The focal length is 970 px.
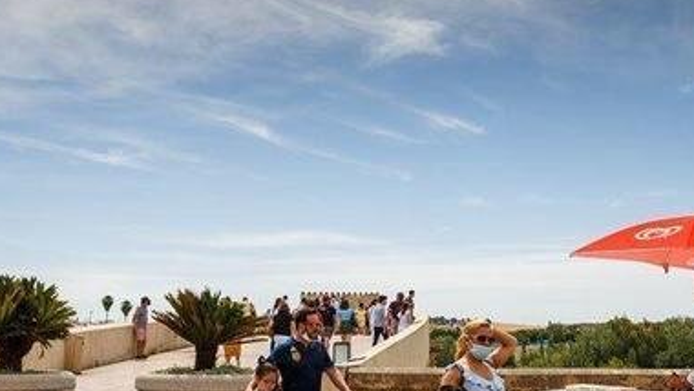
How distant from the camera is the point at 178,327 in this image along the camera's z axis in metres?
16.0

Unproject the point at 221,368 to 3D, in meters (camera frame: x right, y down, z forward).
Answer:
(-2.00, 2.76, 15.24)

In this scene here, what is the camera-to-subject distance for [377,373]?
1127 centimetres

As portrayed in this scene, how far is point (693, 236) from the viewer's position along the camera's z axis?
26.9ft

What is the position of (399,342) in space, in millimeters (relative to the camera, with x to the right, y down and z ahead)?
(1073, 3039, 19767)

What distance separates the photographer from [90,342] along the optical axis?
24.8 m

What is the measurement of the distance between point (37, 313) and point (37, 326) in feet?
0.72

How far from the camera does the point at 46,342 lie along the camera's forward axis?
16.3 meters

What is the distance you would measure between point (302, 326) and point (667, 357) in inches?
576

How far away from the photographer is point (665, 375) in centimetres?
1041

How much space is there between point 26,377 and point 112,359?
38.2ft

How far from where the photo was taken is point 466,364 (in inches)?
244

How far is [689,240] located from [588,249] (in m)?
1.12

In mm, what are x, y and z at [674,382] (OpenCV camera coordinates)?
(2381, 1361, 6947)

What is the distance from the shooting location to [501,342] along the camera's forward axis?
657 cm

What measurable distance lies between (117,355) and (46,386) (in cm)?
1212

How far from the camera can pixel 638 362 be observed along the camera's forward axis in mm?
21507
